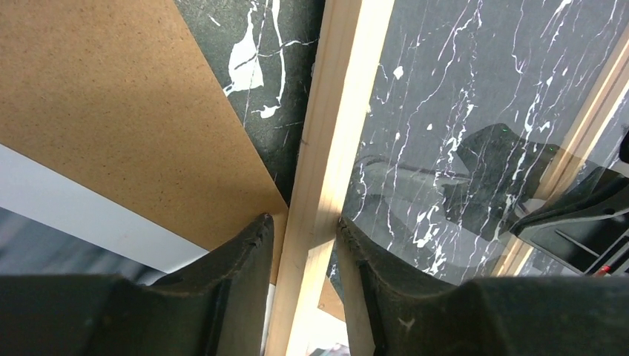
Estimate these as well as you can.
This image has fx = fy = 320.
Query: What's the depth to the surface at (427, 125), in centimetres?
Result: 18.9 cm
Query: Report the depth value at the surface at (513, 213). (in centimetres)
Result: 33.8 cm
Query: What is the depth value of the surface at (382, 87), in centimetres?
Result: 15.6 cm
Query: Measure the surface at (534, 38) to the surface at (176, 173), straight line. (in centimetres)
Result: 23.4 cm
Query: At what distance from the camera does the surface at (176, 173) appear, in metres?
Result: 0.116 m
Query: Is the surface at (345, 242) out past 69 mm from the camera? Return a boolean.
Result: true
